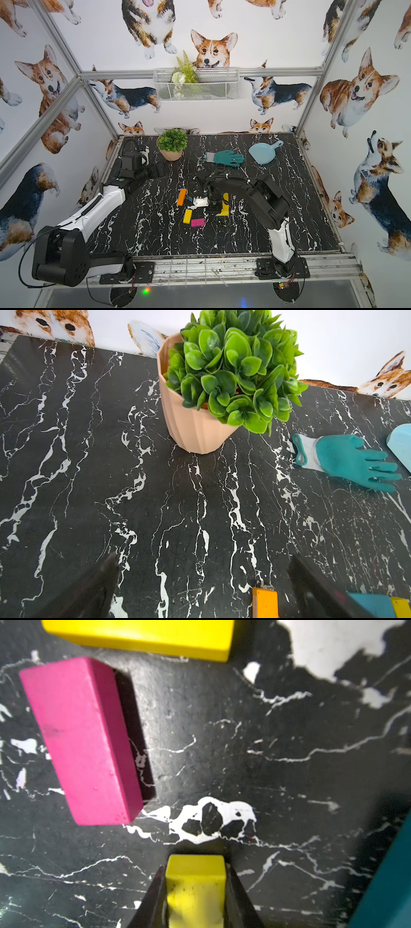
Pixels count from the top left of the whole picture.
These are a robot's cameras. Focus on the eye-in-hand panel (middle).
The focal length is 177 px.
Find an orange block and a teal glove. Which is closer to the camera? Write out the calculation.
Orange block: at (264, 607), depth ≈ 22.1 cm
Teal glove: at (347, 460), depth ≈ 33.3 cm
Compare the depths: 22.1 < 33.3
Answer: orange block
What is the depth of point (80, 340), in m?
0.366
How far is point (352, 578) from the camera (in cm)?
27.1
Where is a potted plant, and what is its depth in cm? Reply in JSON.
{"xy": [218, 392], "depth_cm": 16.9}
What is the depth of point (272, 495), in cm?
30.0
